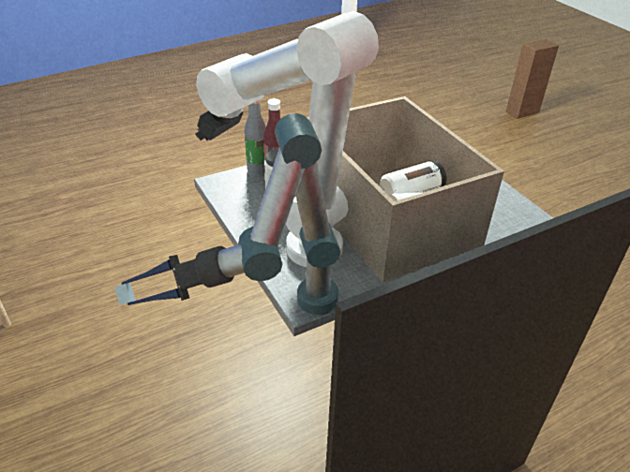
Q: Give the depth of the block at (125, 293) relative to the camera. Answer in m. Leave out the unit.
A: 1.12
Q: What's the straight distance from the block at (125, 293) over to the jar at (414, 179) (m)? Leave out the unit.
A: 0.68
Q: For this image, determine the depth of the bottle at (254, 140). Answer in m. Leave out the unit.
A: 1.56
Q: How far off is the jar at (414, 179) from whoever took this picture (m)? Leave out the unit.
A: 1.35
